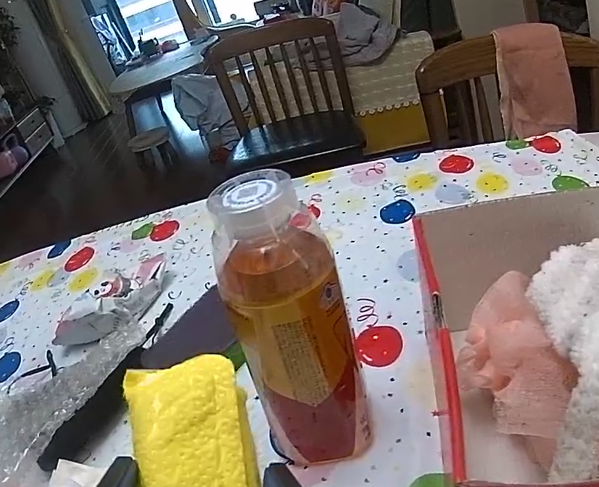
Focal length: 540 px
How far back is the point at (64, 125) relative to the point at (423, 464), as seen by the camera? About 13.4 feet.
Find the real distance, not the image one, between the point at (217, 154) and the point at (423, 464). About 8.3 feet.
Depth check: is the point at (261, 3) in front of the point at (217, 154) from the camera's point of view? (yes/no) No.
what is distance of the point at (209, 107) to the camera About 8.2 feet.
